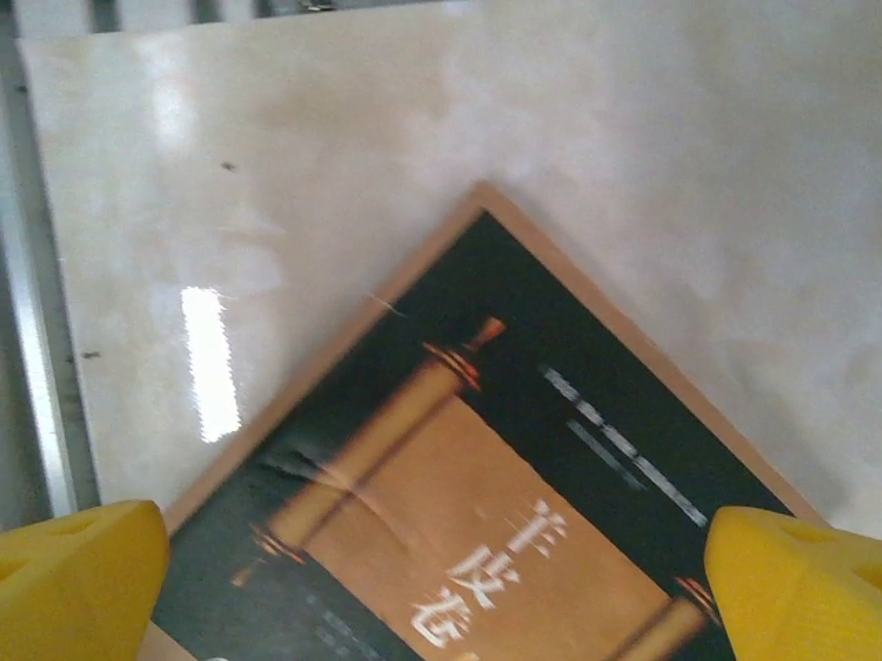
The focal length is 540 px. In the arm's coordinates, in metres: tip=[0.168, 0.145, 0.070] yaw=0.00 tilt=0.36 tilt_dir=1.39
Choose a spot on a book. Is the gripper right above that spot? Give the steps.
Book: pixel (483, 470)
Where the gripper would land: (424, 450)
Gap right in the picture ≈ 0.015 m
Gap up in the picture ≈ -0.005 m
Picture right, in the arm's axes = (cos(yaw), sin(yaw)) = (cos(0.00), sin(0.00)) = (1.000, 0.000)
Picture up, in the arm's axes = (-sin(yaw), cos(yaw)) = (0.000, 1.000)
Move = gap right · picture right + gap up · picture up = 0.015 · (1.000, 0.000) + (-0.005) · (0.000, 1.000) = (0.015, -0.005) m
Goal = tip + move = (0.168, 0.145) + (0.015, -0.005) = (0.183, 0.140) m
Length of the move = √(0.015² + (-0.005)²) = 0.016 m
Lined up (within 0.02 m)? 0.016 < 0.02, so yes
